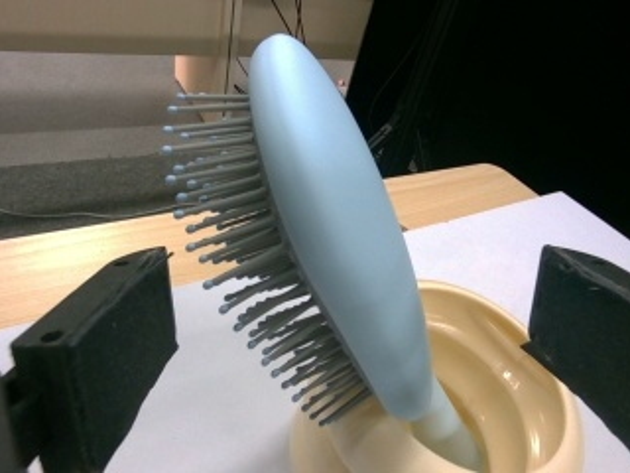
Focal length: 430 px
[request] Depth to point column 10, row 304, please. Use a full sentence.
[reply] From where the picture was taken, point column 10, row 304 is about 27.2 cm away.
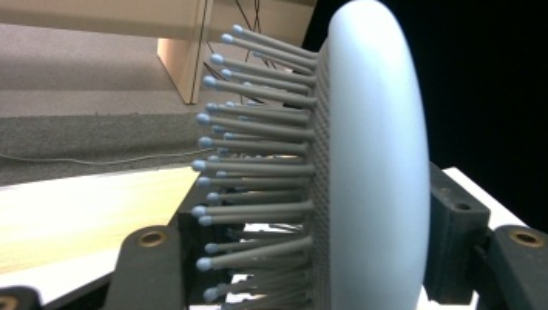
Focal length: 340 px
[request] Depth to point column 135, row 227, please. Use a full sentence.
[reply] From where the picture was taken, point column 135, row 227 is about 29.1 cm away.
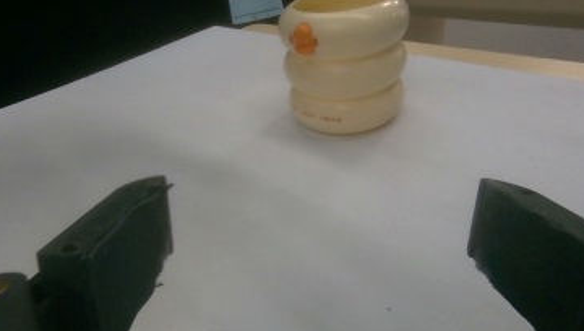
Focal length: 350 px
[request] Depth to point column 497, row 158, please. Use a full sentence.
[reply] From where the picture was taken, point column 497, row 158 is about 25.7 cm away.
